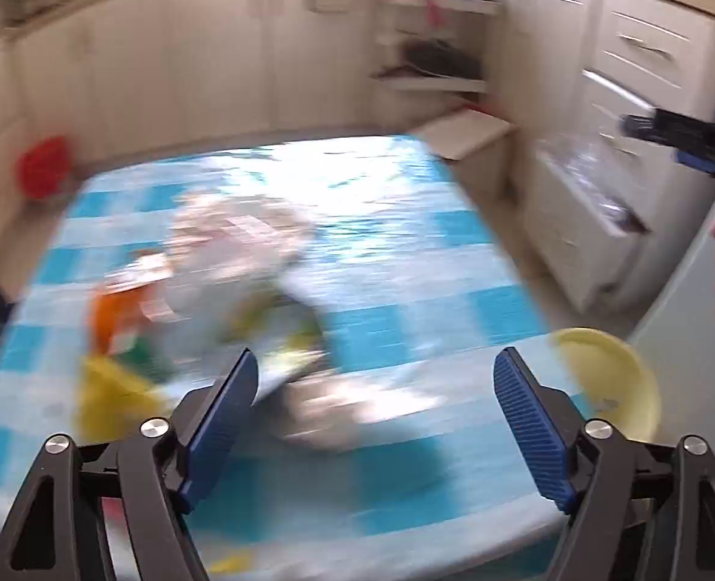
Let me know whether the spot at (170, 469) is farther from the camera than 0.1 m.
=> No
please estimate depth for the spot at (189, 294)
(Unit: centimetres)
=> Estimated at 21.8 cm.
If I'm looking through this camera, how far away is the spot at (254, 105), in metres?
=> Depth: 1.240 m.
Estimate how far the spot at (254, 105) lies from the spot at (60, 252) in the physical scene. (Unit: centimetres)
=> It's about 112.2 cm.
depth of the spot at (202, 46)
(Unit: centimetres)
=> Estimated at 102.8 cm.
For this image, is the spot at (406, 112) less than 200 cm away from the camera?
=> Yes
